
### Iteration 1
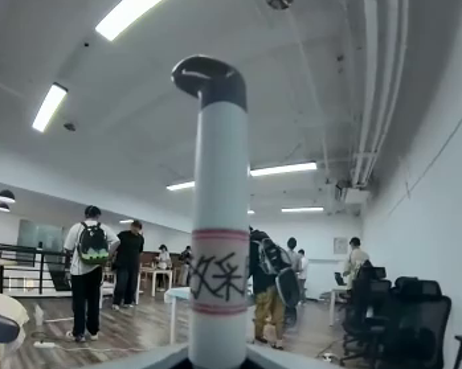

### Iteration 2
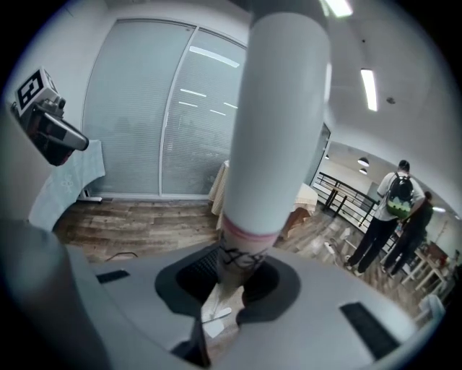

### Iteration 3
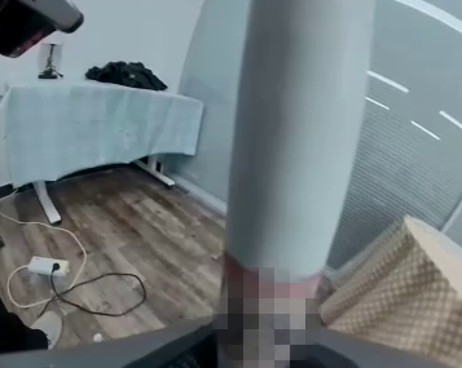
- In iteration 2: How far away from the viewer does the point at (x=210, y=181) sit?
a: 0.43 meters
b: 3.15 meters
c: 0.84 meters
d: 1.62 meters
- d: 1.62 meters
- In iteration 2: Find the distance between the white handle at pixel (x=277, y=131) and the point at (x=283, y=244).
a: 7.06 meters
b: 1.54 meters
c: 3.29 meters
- b: 1.54 meters
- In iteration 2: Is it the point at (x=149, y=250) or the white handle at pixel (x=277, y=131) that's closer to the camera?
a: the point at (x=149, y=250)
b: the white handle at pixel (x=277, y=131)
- b: the white handle at pixel (x=277, y=131)
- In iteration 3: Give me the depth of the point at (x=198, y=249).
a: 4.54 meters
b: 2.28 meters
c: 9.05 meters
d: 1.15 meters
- d: 1.15 meters
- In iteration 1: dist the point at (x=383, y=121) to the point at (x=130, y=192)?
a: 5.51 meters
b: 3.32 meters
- a: 5.51 meters
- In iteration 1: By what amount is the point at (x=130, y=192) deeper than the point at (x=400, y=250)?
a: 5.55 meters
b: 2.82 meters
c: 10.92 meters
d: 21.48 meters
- b: 2.82 meters
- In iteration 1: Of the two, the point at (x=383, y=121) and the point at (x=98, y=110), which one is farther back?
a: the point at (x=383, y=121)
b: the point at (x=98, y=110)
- b: the point at (x=98, y=110)
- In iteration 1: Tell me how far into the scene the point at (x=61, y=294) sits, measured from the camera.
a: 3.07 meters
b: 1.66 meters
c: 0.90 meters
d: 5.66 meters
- a: 3.07 meters
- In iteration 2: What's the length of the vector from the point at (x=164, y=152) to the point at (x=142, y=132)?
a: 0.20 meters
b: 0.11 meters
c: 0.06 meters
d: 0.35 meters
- d: 0.35 meters
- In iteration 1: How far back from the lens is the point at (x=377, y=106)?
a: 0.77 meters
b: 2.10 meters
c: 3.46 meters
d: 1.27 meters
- b: 2.10 meters
